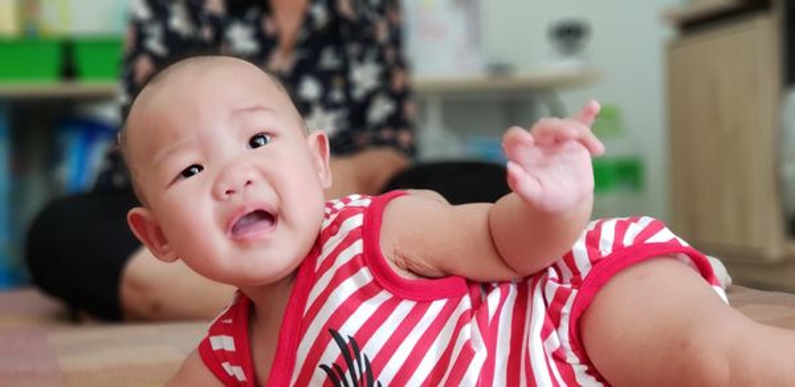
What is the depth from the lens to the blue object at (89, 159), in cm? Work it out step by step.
Opposite edges: (80, 116), (80, 192)
Real size across the line of sight ≈ 18.9 cm
Apparent size = 192 − 116 = 76 px
Focal length ≈ 980 px
Depth = focal length × real size ÷ apparent size = 980 × 18.9 ÷ 76 = 243.7 cm
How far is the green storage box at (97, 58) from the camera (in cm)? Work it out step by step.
Opposite edges: (73, 57), (122, 57)
Real size across the line of sight ≈ 11.5 cm
Apparent size = 122 − 73 = 49 px
Depth = focal length × real size ÷ apparent size = 980 × 11.5 ÷ 49 = 230.0 cm
